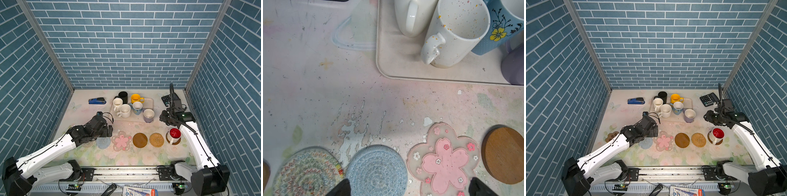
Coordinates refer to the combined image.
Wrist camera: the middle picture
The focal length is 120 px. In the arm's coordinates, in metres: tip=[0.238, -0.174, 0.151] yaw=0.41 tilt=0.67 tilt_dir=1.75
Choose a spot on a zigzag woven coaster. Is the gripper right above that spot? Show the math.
Zigzag woven coaster: at (306, 178)
Going straight down, the gripper lands at: (395, 155)
Gap right in the picture ~ -0.147 m
Gap up in the picture ~ -0.031 m
Picture right, in the arm's axes = (cos(yaw), sin(yaw)) = (cos(0.41), sin(0.41)) = (0.917, 0.399)
Picture up, in the arm's axes = (-sin(yaw), cos(yaw)) = (-0.399, 0.917)
Move = gap right * picture right + gap up * picture up = -0.147 * (0.917, 0.399) + (-0.031) * (-0.399, 0.917) = (-0.122, -0.087) m
Goal = tip + move = (0.238, -0.174) + (-0.122, -0.087) = (0.116, -0.261) m
Distance to move = sqrt((-0.122)**2 + (-0.087)**2) = 0.150 m
Lined up (within 0.02 m)? 0.150 >= 0.02, so no
